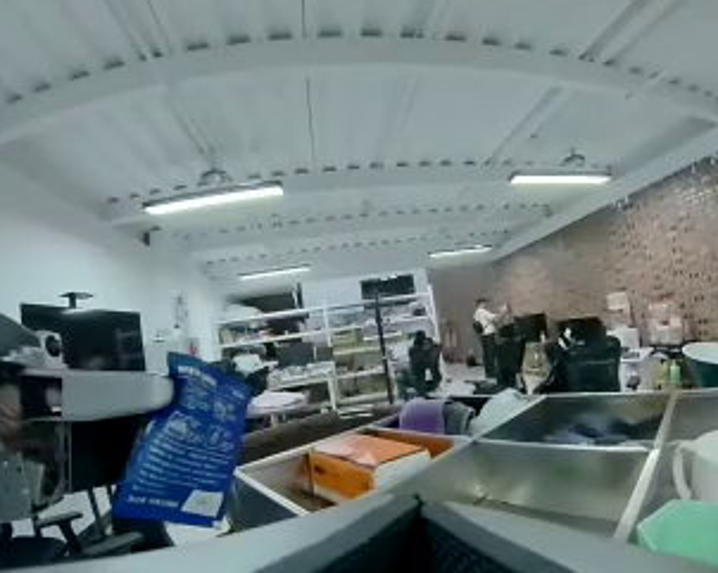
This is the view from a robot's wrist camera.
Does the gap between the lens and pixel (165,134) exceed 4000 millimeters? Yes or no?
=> No
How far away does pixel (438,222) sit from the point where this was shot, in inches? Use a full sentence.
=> Pixel (438,222) appears at a camera distance of 168.2 inches.
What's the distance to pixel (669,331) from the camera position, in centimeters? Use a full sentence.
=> Along the camera's viewing axis, pixel (669,331) is 268.6 centimeters out.
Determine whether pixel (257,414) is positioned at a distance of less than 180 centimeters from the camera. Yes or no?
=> No
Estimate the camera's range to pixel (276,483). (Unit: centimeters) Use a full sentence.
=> Seen from the camera, pixel (276,483) lies at a depth of 44.8 centimeters.
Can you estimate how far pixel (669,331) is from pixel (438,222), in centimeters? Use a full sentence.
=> Pixel (438,222) and pixel (669,331) are 285.8 centimeters apart.
